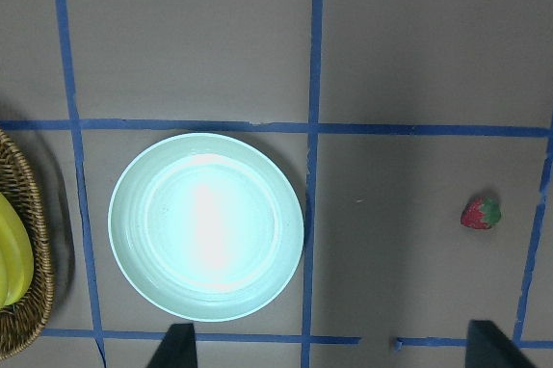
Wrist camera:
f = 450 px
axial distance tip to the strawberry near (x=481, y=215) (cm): 29
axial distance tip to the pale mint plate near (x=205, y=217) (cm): 31
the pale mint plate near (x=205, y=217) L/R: left
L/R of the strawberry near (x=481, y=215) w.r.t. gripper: right
